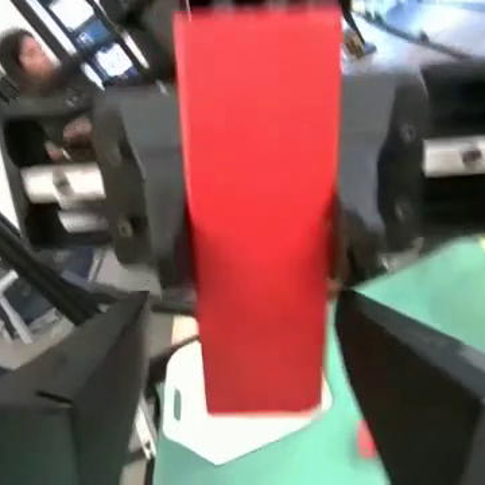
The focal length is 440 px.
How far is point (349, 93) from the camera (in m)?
0.123
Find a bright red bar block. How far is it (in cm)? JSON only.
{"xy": [257, 55], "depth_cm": 8.2}
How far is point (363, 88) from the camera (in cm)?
12.4
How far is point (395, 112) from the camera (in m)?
0.127
